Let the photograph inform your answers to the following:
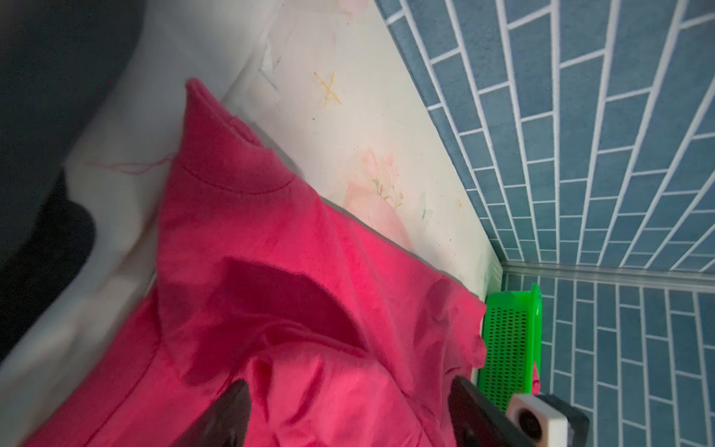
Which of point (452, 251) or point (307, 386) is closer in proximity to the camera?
point (307, 386)

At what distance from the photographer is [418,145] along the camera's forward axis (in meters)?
0.317

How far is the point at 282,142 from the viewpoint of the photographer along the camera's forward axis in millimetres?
166

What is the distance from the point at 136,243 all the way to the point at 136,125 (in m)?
0.045

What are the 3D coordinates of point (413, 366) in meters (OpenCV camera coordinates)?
(0.070, 0.124, 0.270)

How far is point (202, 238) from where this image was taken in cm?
11.0

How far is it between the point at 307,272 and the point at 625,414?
871 mm

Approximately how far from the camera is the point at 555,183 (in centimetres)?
43.6

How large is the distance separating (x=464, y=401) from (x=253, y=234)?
0.108m

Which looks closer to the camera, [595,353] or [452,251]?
[452,251]

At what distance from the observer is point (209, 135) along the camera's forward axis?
106mm

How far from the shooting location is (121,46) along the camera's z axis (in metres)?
0.091

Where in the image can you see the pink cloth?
(309, 309)

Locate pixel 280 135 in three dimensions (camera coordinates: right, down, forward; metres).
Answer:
(-0.045, -0.066, 0.165)

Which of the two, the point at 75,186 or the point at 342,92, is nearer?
the point at 75,186

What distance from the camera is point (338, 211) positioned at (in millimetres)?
199

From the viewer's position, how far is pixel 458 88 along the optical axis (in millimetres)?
332

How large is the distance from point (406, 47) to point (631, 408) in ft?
2.844
